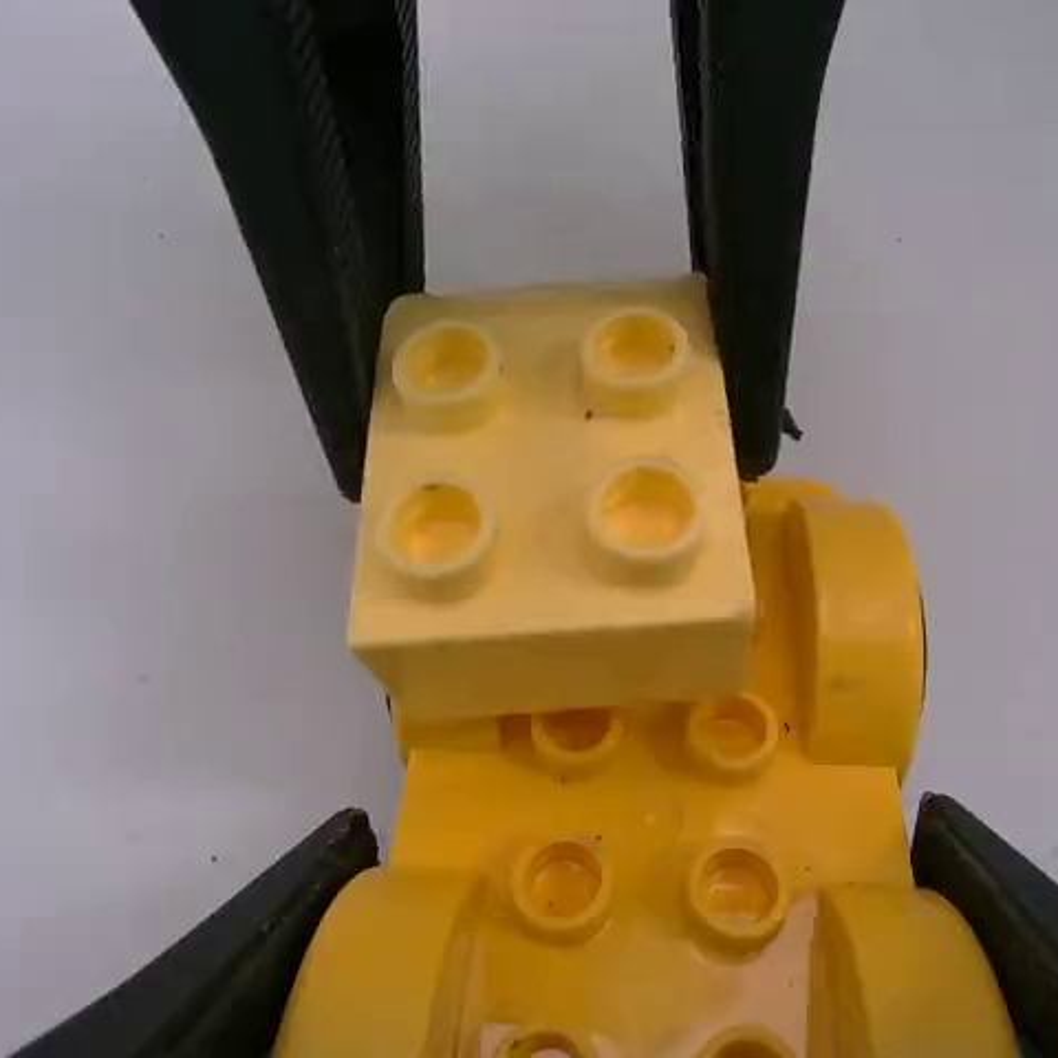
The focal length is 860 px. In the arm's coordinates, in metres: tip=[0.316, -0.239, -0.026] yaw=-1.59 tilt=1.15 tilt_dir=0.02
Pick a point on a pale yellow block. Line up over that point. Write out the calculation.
Pale yellow block: pixel (549, 463)
Where the gripper would land: (642, 849)
Gap right in the image ≈ -0.004 m
Gap up in the image ≈ 0.020 m
Image right, in the arm's axes = (cos(yaw), sin(yaw)) = (cos(-1.59), sin(-1.59)) = (-0.019, -1.000)
Image up, in the arm's axes = (-sin(yaw), cos(yaw)) = (1.000, -0.019)
Move = gap right × image right + gap up × image up = -0.004 × (-0.019, -1.000) + 0.020 × (1.000, -0.019) = (0.020, 0.004) m
Target = tip + move = (0.316, -0.239) + (0.020, 0.004) = (0.336, -0.235) m
Length of the move = √(0.020² + 0.004²) = 0.02040 m
Lined up to begin with (within 0.02 m)? 0.02040 ≥ 0.02, so no
